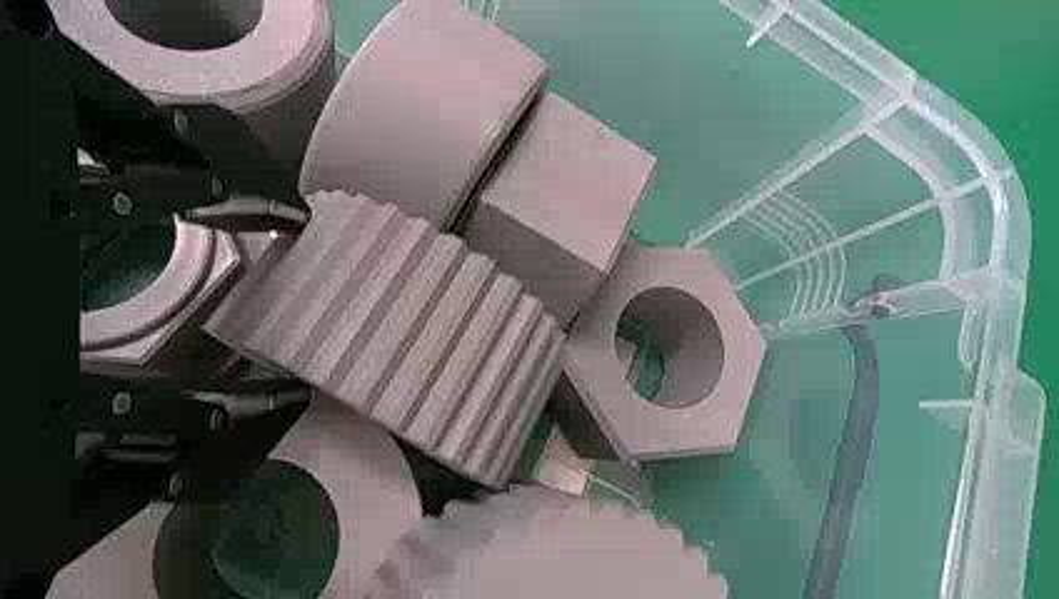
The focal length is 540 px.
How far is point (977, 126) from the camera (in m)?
0.169
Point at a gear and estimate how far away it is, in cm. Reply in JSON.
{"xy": [543, 525], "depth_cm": 13.2}
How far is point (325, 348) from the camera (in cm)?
14.0
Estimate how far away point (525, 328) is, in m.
0.160
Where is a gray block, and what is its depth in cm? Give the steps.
Location: (563, 188)
Opposite edges: (494, 166), (617, 246)
Span in the image = √((617 - 494)² + (246 - 166)²) = 147 px
Actual span ≈ 4.7 cm
Depth = focal length · actual span / span in the image = 540 · 4.7 / 147 = 17.3 cm
